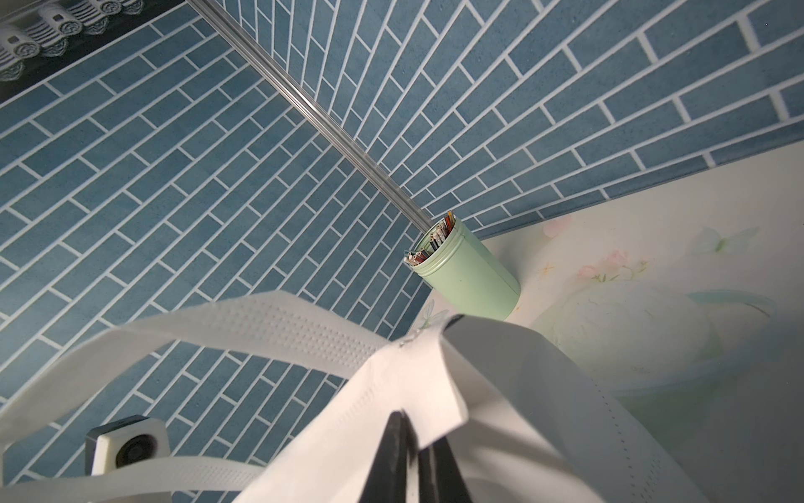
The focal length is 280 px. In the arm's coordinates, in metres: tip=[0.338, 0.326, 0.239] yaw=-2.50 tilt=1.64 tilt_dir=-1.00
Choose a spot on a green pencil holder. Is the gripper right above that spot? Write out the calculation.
Green pencil holder: pixel (467, 275)
Where the gripper would land: (407, 422)
Offset right in the picture ≈ -0.003 m
Offset up in the picture ≈ 0.327 m
Picture right, in the arm's axes = (cos(yaw), sin(yaw)) = (cos(-2.50), sin(-2.50)) = (-0.801, -0.598)
Picture up, in the arm's axes = (-sin(yaw), cos(yaw)) = (0.598, -0.801)
Move = offset right × picture right + offset up × picture up = -0.003 × (-0.801, -0.598) + 0.327 × (0.598, -0.801) = (0.198, -0.260) m
New position = tip + move = (0.338, 0.326) + (0.198, -0.260) = (0.536, 0.066) m
Distance to move = √(0.198² + (-0.260)²) = 0.327 m
Lined up (within 0.02 m)? 0.327 ≥ 0.02, so no
